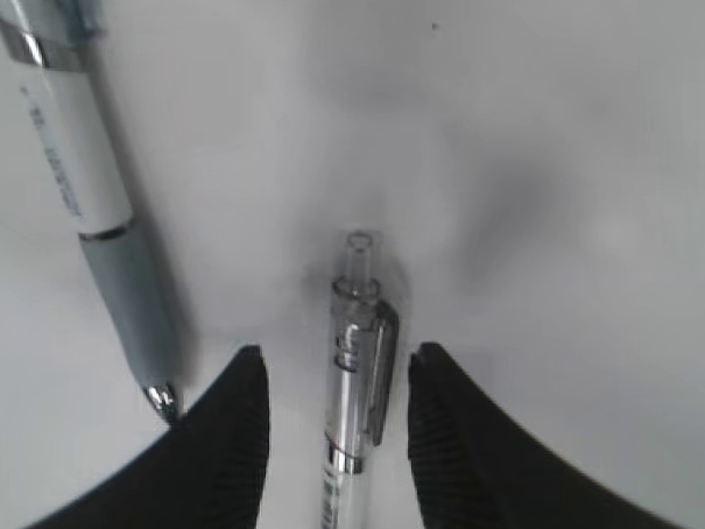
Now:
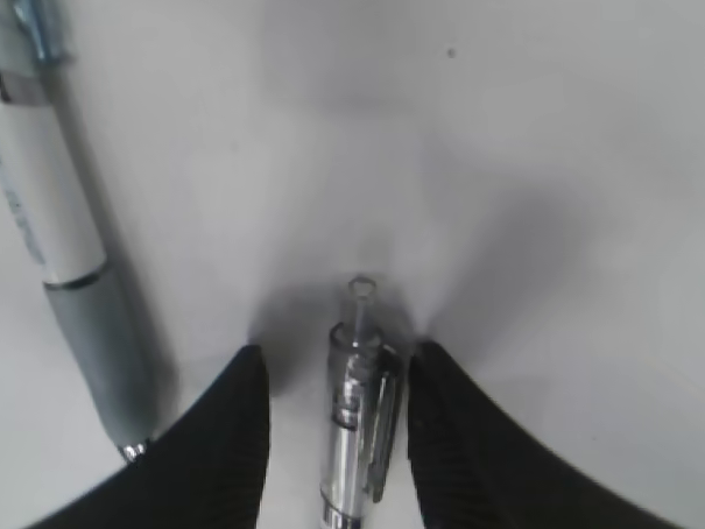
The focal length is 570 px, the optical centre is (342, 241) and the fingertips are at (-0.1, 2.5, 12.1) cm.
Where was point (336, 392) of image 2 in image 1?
[338, 337]
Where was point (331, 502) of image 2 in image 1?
[335, 443]
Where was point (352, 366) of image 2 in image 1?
[353, 313]
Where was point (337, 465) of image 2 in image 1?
[340, 407]
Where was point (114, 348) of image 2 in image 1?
[141, 297]
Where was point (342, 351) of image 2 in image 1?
[343, 298]
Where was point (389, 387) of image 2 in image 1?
[386, 336]
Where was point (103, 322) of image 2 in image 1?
[130, 271]
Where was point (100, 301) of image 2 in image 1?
[128, 253]
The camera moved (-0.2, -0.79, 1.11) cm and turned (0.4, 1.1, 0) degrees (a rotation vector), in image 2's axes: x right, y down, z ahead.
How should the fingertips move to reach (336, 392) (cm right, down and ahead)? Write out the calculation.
Match in image 1: (338, 337)
Lens distortion: small
Without the rotation = (338, 337) rotated by (-0.4, -1.1, 0) degrees = (327, 341)
Parallax in y = 341 - 392 = -51 px
Pixels from centre = 341 - 241 = 100 px
Depth = (focal length · move down - pixels from centre · move ahead) / parallax = (570 · (-0.79) - 100 · 1.11) / (-51) = (-450.3 - 111) / (-51) = -561.3 / (-51) = 11.0 cm
Right of the camera = (x - centre x) · depth / focal length = (336 - 342) · 11.0 / 570 = -0.1 cm
Down from the camera = (y - centre y) · depth / focal length = (392 - 241) · 11.0 / 570 = 2.9 cm
From the fingertips = (right, down, depth) - fingertips = (-0.1, 2.9, 11.0) - (-0.1, 2.5, 12.1) = (0.0, 0.4, -1.1) cm
Is that point where the fingertips would close? yes
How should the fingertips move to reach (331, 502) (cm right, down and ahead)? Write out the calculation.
Match in image 1: (335, 443)
Lens distortion: small
Without the rotation = (335, 443) rotated by (-0.4, -1.1, 0) degrees = (324, 448)
Parallax in y = 448 - 502 = -54 px
Pixels from centre = 448 - 241 = 207 px
Depth = (focal length · move down - pixels from centre · move ahead) / parallax = (570 · (-0.79) - 207 · 1.11) / (-54) = (-450.3 - 229.77) / (-54) = -680.07 / (-54) = 12.6 cm
Right of the camera = (x - centre x) · depth / focal length = (331 - 342) · 12.6 / 570 = -0.2 cm
Down from the camera = (y - centre y) · depth / focal length = (502 - 241) · 12.6 / 570 = 5.8 cm
From the fingertips = (right, down, depth) - fingertips = (-0.2, 5.8, 12.6) - (-0.1, 2.5, 12.1) = (-0.1, 3.3, 0.5) cm
Is that point where the fingertips would close? no
